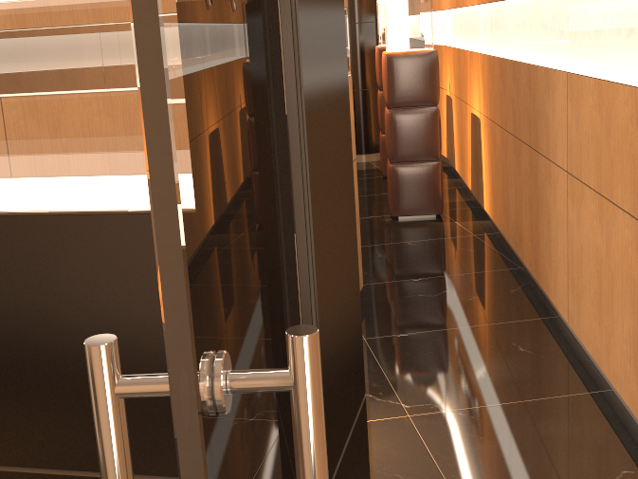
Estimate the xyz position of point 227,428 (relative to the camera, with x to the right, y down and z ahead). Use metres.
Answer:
(-0.07, 0.15, 0.66)

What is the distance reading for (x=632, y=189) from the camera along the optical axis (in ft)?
10.9

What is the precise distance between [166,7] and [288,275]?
78 cm

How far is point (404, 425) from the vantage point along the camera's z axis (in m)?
3.77

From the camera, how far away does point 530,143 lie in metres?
5.24

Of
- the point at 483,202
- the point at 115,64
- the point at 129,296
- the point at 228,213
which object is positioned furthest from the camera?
the point at 483,202

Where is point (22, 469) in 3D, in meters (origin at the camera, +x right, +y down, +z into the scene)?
(-0.59, 0.46, 1.69)

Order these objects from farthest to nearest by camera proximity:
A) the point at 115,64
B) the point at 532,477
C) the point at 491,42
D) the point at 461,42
the point at 461,42 → the point at 491,42 → the point at 532,477 → the point at 115,64

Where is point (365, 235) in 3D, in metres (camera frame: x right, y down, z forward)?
(0.39, -0.03, 7.13)

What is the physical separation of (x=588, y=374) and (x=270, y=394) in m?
3.53

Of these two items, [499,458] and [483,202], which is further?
[483,202]

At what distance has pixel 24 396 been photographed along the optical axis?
5.37 ft

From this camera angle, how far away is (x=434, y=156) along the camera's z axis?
292 inches

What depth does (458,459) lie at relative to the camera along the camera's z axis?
346 centimetres

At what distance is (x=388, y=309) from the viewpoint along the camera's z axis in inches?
208

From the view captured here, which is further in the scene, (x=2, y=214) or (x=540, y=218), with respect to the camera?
(x=540, y=218)

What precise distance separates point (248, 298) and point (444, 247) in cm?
589

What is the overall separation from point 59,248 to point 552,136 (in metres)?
3.62

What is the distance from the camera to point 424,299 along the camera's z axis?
5425 millimetres

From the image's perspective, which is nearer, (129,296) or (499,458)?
(129,296)

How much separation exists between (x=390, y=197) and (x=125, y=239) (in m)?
6.16

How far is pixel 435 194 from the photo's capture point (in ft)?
24.6

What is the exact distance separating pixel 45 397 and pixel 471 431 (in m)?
2.43
